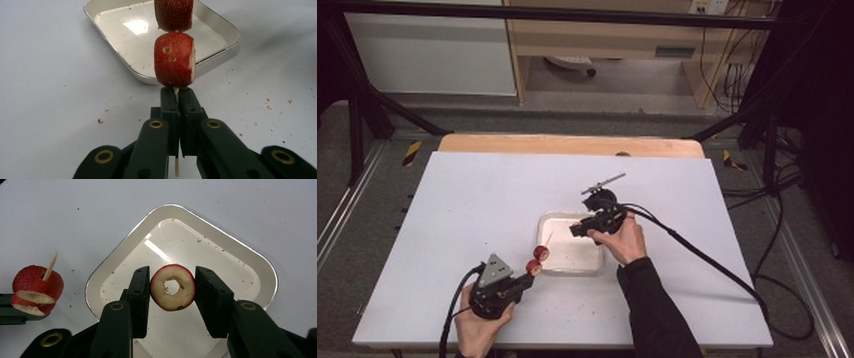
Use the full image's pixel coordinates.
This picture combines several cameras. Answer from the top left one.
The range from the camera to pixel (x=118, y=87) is 15.1 cm.
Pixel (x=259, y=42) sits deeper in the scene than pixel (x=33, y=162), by 11.8 cm.
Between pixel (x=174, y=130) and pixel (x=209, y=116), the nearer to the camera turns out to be pixel (x=174, y=130).
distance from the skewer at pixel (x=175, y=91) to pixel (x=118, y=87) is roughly 7.9 cm
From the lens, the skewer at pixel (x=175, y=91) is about 8.7 cm away.
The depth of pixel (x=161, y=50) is 7.7 cm.
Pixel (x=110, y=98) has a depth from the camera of 14.3 cm.
